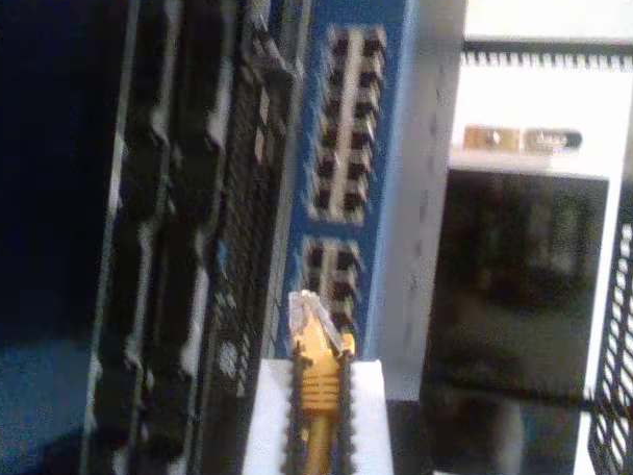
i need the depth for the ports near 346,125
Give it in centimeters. Approx. 28.5 centimeters
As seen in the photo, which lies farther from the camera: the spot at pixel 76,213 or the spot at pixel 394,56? The spot at pixel 76,213
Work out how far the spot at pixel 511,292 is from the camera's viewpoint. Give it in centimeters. Approx. 243.9 centimeters
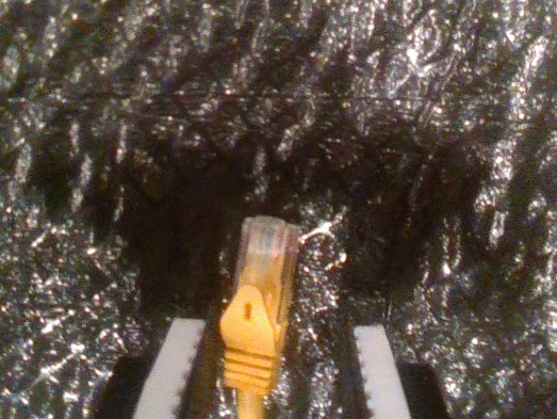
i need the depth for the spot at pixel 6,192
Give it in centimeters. Approx. 13.4 centimeters
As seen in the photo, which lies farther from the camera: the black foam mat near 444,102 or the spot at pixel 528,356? The spot at pixel 528,356
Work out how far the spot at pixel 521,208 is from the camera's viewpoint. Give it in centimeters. Approx. 14.4 centimeters
